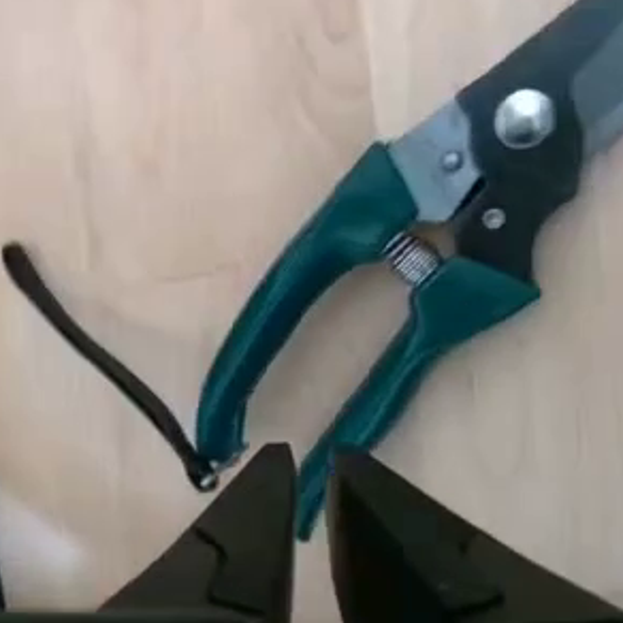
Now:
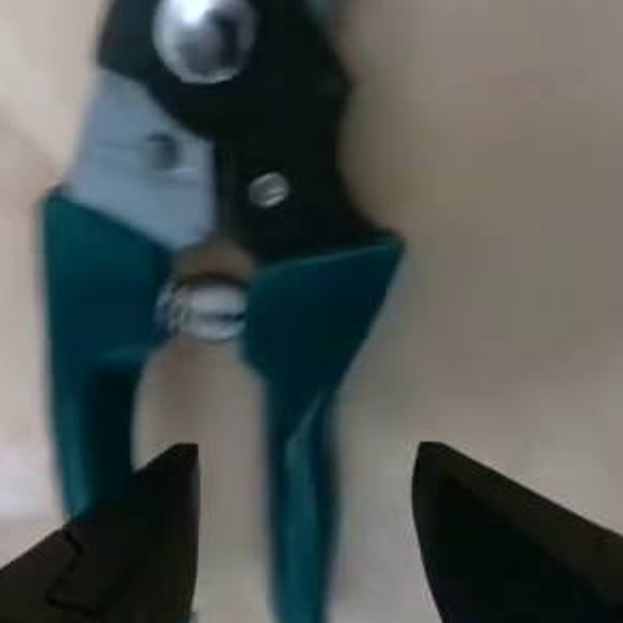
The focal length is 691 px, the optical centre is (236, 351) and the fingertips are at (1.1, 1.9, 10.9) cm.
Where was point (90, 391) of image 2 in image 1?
[306, 274]
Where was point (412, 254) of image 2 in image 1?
[541, 301]
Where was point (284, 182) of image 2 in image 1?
[503, 218]
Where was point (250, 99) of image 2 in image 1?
[519, 166]
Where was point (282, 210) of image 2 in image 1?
[492, 233]
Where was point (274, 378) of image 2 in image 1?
[418, 319]
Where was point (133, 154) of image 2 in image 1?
[437, 153]
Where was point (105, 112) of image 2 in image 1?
[441, 124]
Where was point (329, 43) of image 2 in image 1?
[579, 167]
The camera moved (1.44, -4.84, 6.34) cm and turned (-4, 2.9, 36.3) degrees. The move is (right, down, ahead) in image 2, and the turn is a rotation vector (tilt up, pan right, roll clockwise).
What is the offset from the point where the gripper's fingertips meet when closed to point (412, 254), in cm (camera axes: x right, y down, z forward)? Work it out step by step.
Match in image 1: (541, 301)
Lens distortion: small
With the camera's turn undone = (541, 301) rotated by (4, -2.9, -36.3) degrees = (404, 96)
Disparity in y = 96 − 254 = -158 px
Pixels from centre = 96 − 351 = -255 px
Depth = (focal length × move down − pixels from centre × move ahead) / disparity = (691 × (-4.84) − (-255) × 6.34) / (-158) = (-3344.44 − (-1616.7)) / (-158) = -1727.74 / (-158) = 10.9 cm
Right of the camera = (x − centre x) × depth / focal length = (412 − 236) × 10.9 / 691 = 2.8 cm
Down from the camera = (y − centre y) × depth / focal length = (254 − 351) × 10.9 / 691 = -1.5 cm
Offset = (right, down, depth) − fingertips = (2.8, -1.5, 10.9) − (1.1, 1.9, 10.9) = (1.7, -3.4, 0.0) cm
Between the fingers? no
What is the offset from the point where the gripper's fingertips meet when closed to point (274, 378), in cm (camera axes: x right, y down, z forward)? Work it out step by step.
Match in image 1: (418, 319)
Lens distortion: small
With the camera's turn undone = (418, 319) rotated by (4, -2.9, -36.3) degrees = (316, 183)
Disparity in y = 183 − 378 = -195 px
Pixels from centre = 183 − 351 = -168 px
Depth = (focal length × move down − pixels from centre × move ahead) / disparity = (691 × (-4.84) − (-168) × 6.34) / (-195) = (-3344.44 − (-1065.12)) / (-195) = -2279.32 / (-195) = 11.7 cm
Right of the camera = (x − centre x) × depth / focal length = (274 − 236) × 11.7 / 691 = 0.6 cm
Down from the camera = (y − centre y) × depth / focal length = (378 − 351) × 11.7 / 691 = 0.5 cm
Offset = (right, down, depth) − fingertips = (0.6, 0.5, 11.7) − (1.1, 1.9, 10.9) = (-0.5, -1.4, 0.8) cm
Between the fingers? maybe
